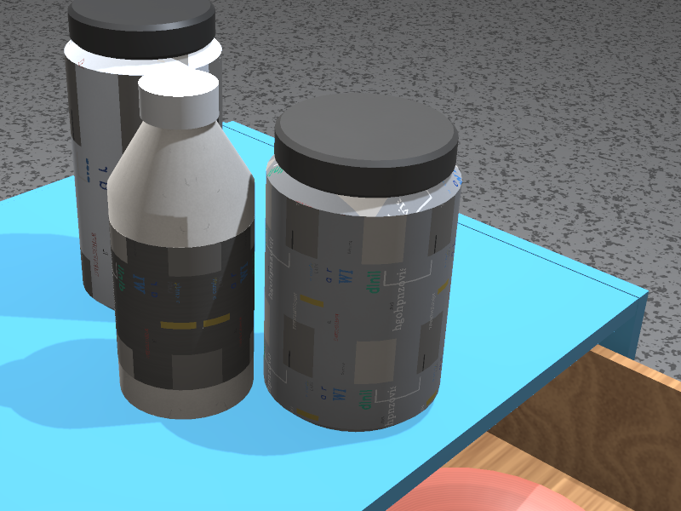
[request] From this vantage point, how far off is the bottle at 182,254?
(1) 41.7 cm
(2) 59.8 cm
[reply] (1) 41.7 cm
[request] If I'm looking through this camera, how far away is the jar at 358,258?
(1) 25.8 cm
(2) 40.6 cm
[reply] (2) 40.6 cm
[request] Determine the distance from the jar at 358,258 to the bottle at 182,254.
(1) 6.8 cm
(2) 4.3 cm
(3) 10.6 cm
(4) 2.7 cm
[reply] (1) 6.8 cm
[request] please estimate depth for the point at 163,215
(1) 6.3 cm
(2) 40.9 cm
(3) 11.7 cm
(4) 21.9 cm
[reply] (2) 40.9 cm
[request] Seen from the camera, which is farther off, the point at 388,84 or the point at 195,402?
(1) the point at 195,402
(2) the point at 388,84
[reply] (2) the point at 388,84
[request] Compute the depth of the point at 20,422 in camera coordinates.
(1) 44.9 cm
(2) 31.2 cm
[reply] (1) 44.9 cm
